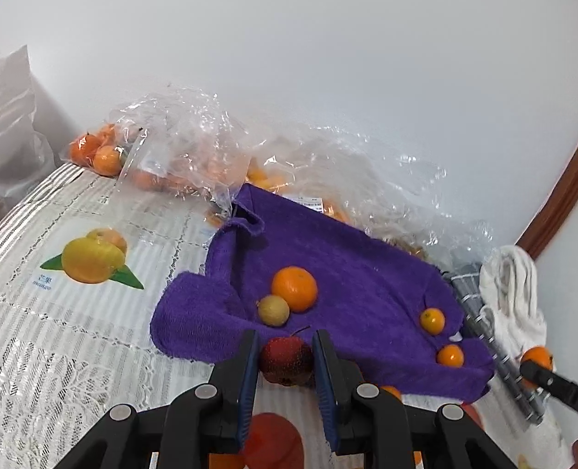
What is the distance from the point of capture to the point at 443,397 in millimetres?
231

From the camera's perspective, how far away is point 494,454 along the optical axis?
0.128 feet

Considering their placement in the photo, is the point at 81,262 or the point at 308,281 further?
the point at 308,281

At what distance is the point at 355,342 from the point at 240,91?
360 millimetres

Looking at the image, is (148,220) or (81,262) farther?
(148,220)

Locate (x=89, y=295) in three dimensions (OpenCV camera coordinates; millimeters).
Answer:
(-142, 39, 161)

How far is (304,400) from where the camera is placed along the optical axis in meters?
0.175

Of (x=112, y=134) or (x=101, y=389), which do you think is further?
(x=112, y=134)

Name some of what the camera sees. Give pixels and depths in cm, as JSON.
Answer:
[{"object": "small dark red fruit", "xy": [286, 361], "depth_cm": 10.1}, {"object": "purple towel", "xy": [336, 269], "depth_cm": 32.7}, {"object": "small tan fruit", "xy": [274, 310], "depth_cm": 20.6}]

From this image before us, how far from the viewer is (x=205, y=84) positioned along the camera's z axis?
360 mm

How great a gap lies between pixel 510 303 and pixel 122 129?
623 millimetres

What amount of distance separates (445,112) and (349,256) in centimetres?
31.5

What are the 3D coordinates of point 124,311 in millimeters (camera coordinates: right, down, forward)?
(-115, 50, 168)

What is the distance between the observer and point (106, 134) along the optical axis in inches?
11.05

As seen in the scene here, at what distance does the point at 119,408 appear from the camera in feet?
0.194

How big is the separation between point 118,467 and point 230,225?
0.205 metres

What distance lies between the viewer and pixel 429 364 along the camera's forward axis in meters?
0.209

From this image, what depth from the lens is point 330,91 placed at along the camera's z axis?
384mm
